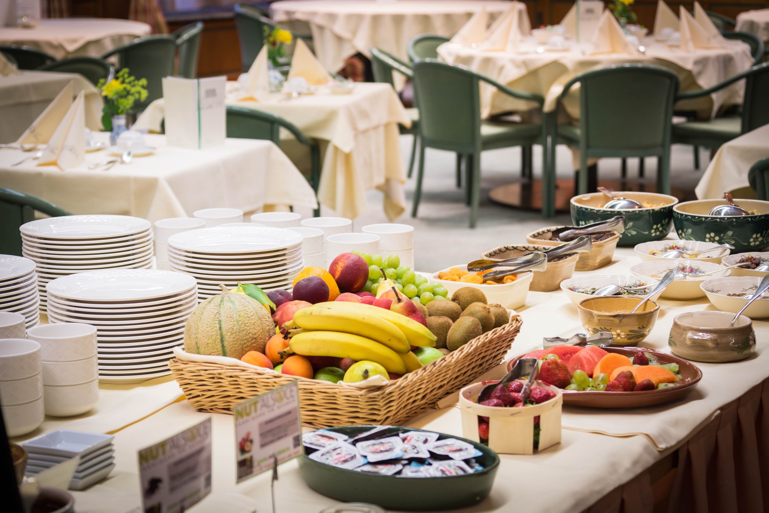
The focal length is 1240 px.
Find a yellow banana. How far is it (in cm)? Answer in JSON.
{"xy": [394, 318], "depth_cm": 190.0}
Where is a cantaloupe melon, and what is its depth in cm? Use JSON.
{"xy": [228, 326], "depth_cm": 191.7}
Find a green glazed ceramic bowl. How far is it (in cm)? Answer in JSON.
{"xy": [633, 217], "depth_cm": 289.1}
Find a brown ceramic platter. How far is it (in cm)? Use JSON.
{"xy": [640, 396], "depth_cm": 190.1}
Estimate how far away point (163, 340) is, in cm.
204.4
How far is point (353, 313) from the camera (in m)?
1.849
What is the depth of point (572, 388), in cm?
193.2
